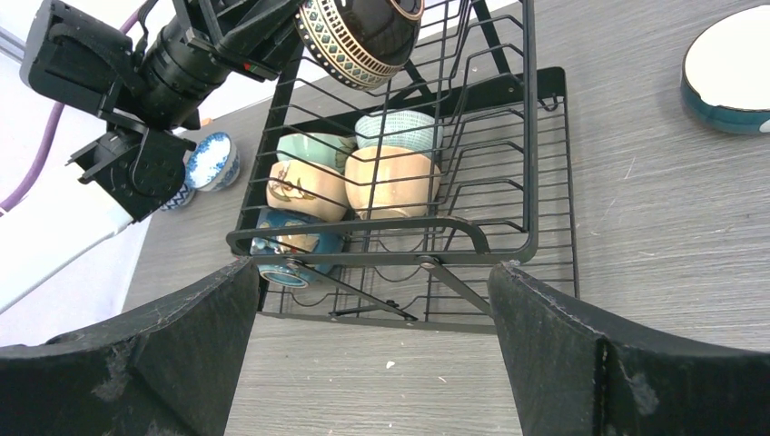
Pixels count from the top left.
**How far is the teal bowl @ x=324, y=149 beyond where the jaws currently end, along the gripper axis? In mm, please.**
308 millimeters

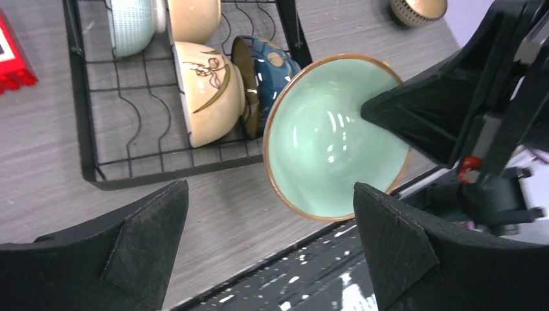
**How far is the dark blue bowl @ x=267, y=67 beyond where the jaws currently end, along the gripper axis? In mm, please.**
170 millimeters

